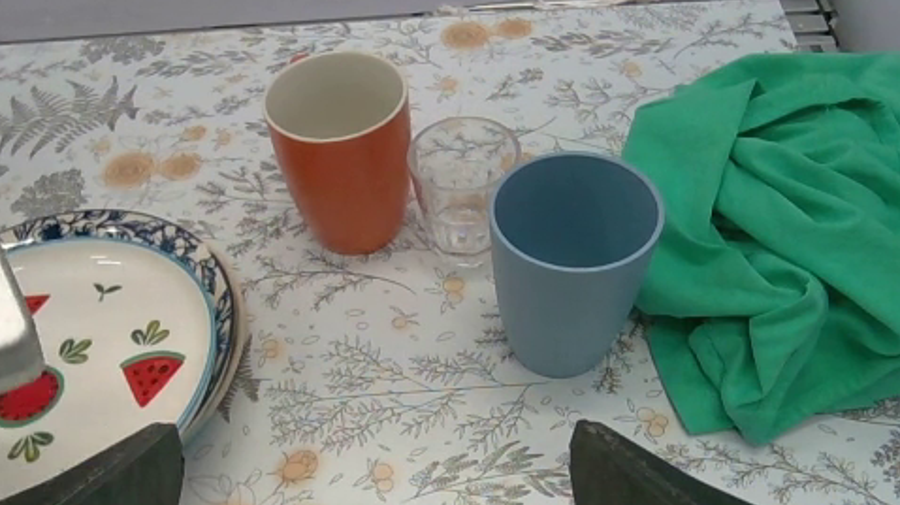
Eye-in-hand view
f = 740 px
From the camera's view, which of right or left makes the statement 'the light-blue cup lies to the ___ of the orange mug' untrue?
Left.

Suppose someone rolled the light-blue cup directly at the orange mug. Would it head toward the left or right of the photo?
Left.

